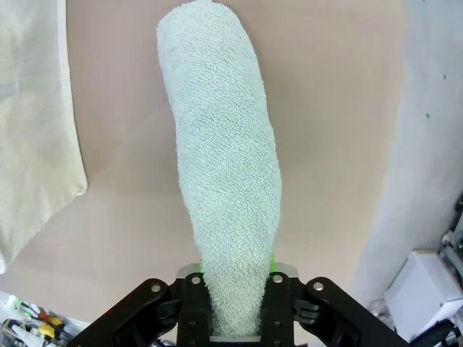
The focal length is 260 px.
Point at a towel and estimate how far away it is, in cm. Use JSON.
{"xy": [228, 171], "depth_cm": 11.9}
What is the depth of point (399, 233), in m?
1.401
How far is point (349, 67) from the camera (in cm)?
20.6
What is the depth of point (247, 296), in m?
0.097
